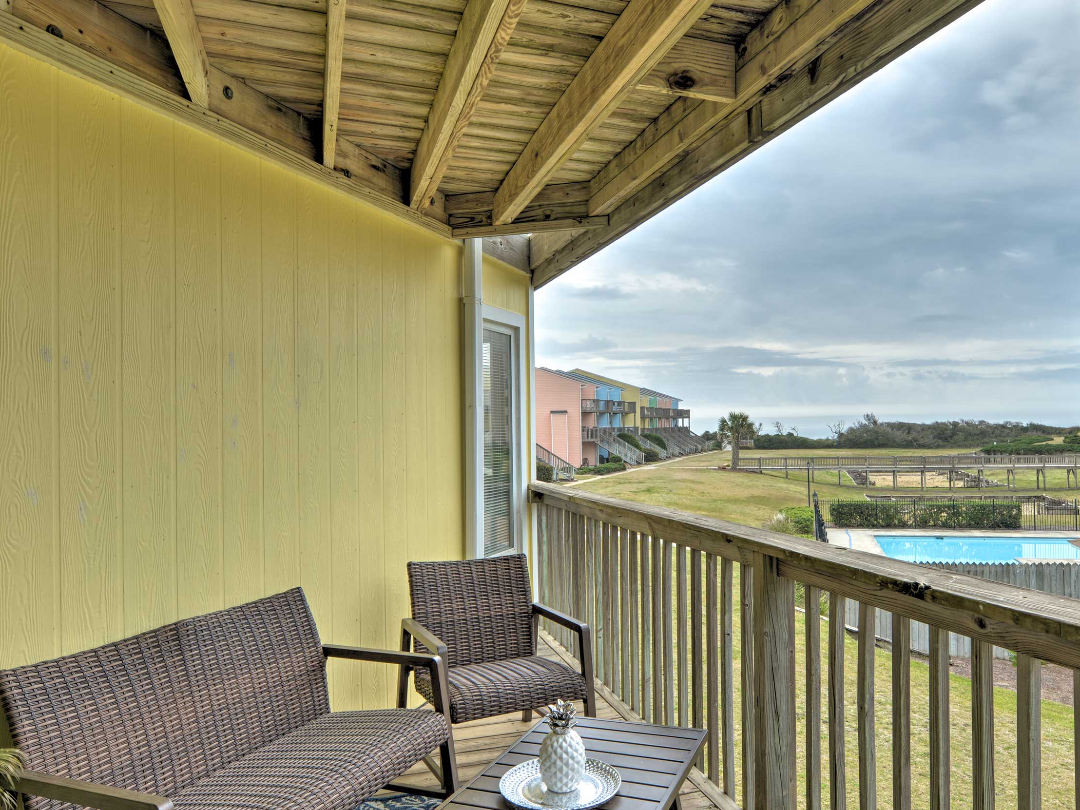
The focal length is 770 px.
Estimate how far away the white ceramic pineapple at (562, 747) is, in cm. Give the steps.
Endpoints: (559, 699), (566, 794)
Actual span ≈ 25.7 cm
Apparent span = √((566 − 559)² + (794 − 699)²) = 95 px
Distance = focal length × actual span / apparent span = 770 × 25.7 / 95 = 208.3 cm
